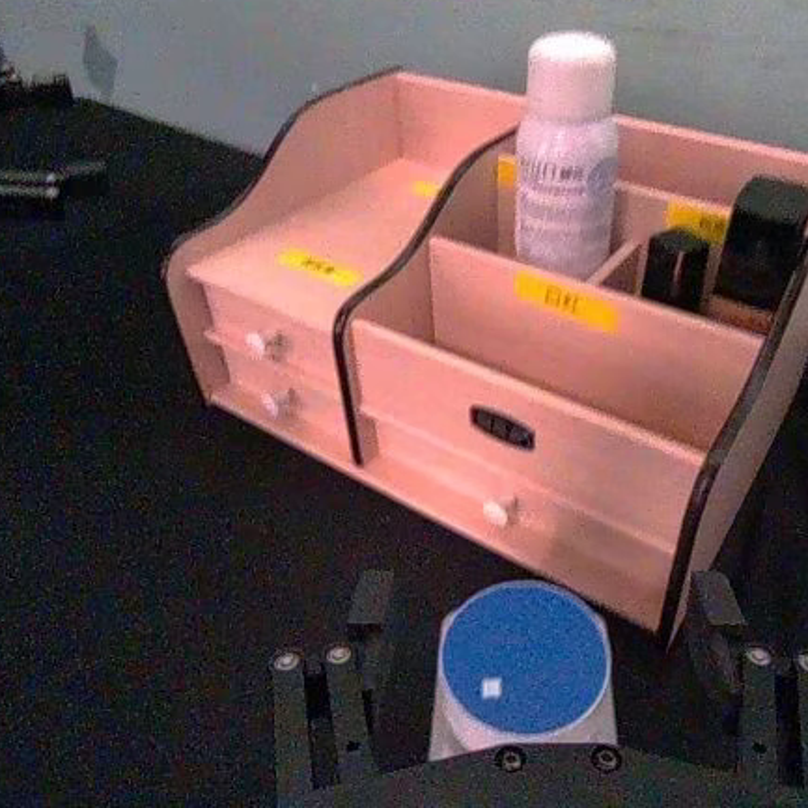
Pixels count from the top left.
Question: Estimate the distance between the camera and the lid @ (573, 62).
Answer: ~28 cm

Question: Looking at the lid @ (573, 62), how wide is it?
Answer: ~3 cm

